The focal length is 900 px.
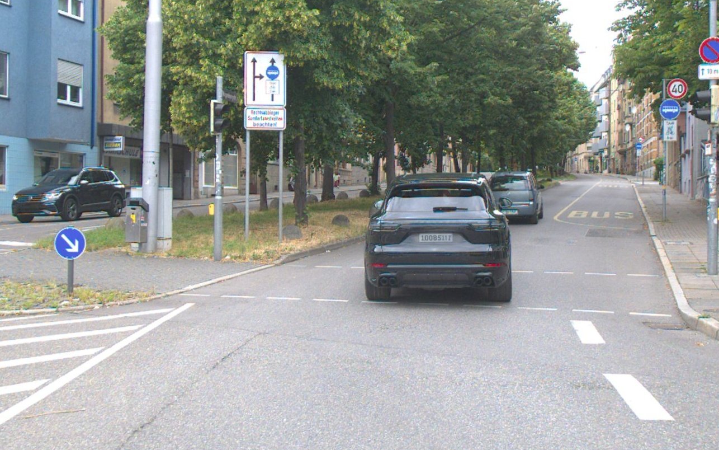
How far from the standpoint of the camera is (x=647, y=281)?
14189mm

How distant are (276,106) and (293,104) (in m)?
1.71

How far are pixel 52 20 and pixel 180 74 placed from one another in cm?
1650

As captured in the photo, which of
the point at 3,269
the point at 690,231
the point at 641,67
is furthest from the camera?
the point at 641,67

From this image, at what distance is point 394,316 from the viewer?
10.9 metres

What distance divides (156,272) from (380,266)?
5.65m

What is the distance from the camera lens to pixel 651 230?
25.4 meters

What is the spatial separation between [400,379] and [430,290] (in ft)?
13.6

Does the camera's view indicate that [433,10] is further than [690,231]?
Yes

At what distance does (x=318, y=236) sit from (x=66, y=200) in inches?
423

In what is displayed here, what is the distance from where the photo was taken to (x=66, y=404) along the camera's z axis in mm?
6510

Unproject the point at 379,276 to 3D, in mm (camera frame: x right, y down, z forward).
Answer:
(256, 609, 11299)

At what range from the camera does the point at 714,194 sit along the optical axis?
3548cm

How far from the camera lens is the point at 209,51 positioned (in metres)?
19.5

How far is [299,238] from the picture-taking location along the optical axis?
65.3ft

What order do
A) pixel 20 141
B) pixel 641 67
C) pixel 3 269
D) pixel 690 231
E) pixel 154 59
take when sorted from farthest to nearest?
pixel 20 141, pixel 641 67, pixel 690 231, pixel 154 59, pixel 3 269

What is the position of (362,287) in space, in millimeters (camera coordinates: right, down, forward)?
(41, 894, 13648)

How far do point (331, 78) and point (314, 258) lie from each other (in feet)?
13.5

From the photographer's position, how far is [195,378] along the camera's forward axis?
7393 millimetres

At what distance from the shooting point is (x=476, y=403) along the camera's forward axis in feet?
21.6

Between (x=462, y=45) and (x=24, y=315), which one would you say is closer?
(x=24, y=315)

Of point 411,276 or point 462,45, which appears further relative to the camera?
point 462,45

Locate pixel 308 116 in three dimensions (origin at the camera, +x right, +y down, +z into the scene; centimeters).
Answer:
(-122, -247, 2139)
